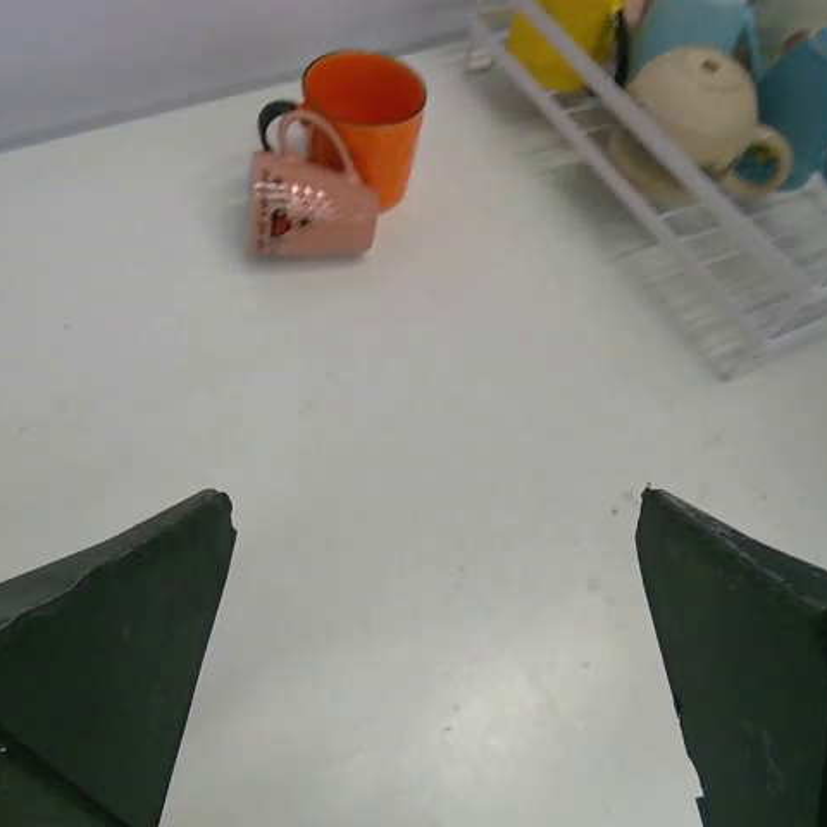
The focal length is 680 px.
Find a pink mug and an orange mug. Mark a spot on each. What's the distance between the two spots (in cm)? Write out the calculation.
Pink mug: at (316, 211), depth ≈ 45.7 cm
Orange mug: at (373, 99), depth ≈ 51.9 cm
Gap in the image plane ≈ 11.1 cm
Depth gap = 51.9 - 45.7 = 6.2 cm
Distance = √(gap in the image plane² + depth gap²) = √(11.1² + 6.2²) = 12.7 cm
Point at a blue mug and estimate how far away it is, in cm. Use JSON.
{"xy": [812, 90], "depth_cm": 49.8}
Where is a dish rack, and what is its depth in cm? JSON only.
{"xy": [755, 250], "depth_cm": 43.9}
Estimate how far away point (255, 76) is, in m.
0.608
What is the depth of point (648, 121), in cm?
47.6
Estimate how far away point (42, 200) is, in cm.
49.0
